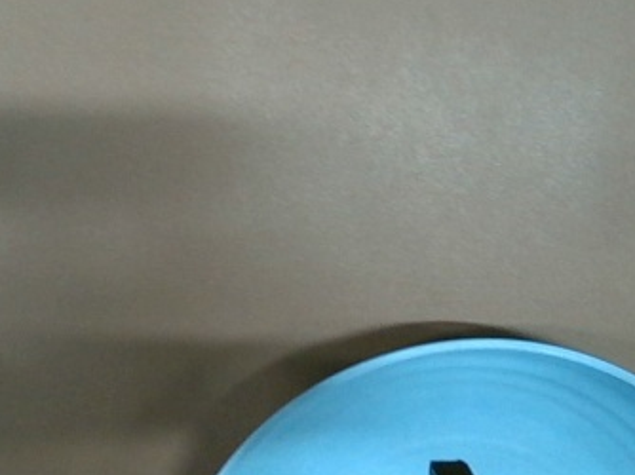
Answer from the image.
What's the z-distance of the blue plate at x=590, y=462 from the camera?
Answer:
243mm
In this picture, the blue plate is left of the gripper or right?
Answer:
Right
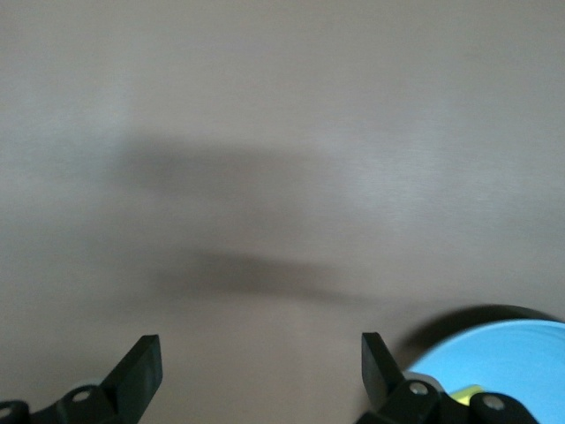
What's the z-distance of the blue plate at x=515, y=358 from the camera?
Answer:
240mm
In this picture, the blue plate is left of the gripper or right?
Answer:
Right
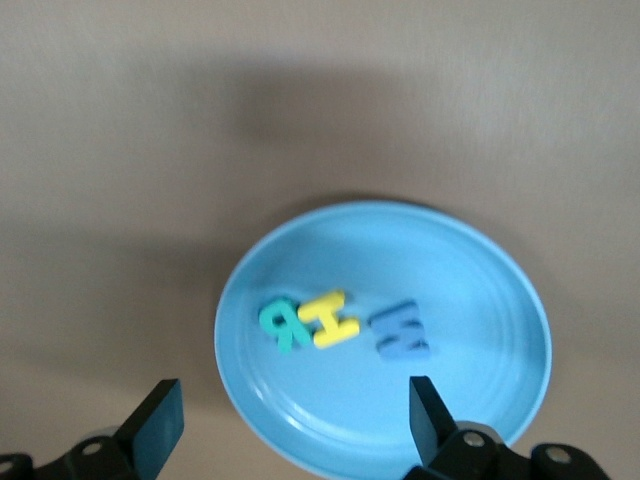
What's the z-distance of the blue plate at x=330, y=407 from the camera?
Answer:
266mm
In this picture, the blue plate is left of the gripper or right?
Answer:
Right
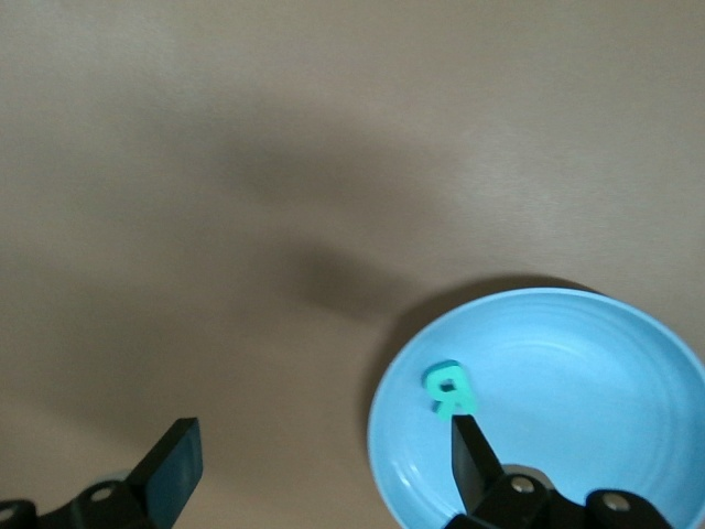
What's the z-distance of the blue plate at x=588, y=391 from the camera?
Answer:
255mm
In this picture, the blue plate is left of the gripper or right?
Answer:
Right
